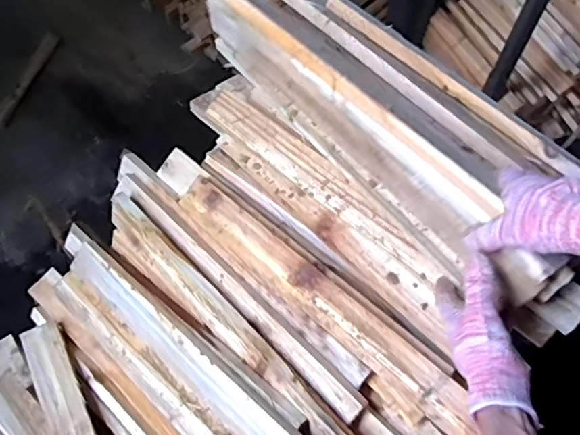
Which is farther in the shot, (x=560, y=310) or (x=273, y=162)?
(x=273, y=162)

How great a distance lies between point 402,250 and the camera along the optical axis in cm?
65.4

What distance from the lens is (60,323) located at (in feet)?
2.649

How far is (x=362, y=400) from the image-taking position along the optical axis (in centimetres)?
65.2

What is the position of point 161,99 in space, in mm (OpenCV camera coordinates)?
(-514, -473, 2140)

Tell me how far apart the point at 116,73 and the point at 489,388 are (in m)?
2.131

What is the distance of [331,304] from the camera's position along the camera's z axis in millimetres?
665

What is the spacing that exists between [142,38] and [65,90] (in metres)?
0.425

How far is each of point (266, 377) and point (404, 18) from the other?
52.7 cm

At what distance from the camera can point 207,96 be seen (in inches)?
33.60

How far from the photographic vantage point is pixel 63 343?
0.787 m

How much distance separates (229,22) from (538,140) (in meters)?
0.443

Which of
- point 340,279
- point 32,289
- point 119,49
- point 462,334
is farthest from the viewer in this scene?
point 119,49

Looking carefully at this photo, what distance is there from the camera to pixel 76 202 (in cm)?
181.8

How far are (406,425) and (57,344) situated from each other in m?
0.505

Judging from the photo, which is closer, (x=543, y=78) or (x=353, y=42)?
(x=353, y=42)

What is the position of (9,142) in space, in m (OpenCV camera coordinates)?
(-1.025, -0.273, 1.952)

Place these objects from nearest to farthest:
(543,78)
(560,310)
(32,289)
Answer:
(560,310) → (32,289) → (543,78)

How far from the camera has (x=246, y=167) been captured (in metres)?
0.772

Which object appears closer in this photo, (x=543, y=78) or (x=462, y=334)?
(x=462, y=334)

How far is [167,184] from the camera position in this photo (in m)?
0.805

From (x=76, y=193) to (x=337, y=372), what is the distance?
4.715ft

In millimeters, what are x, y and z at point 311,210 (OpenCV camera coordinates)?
(29, -10, 719)
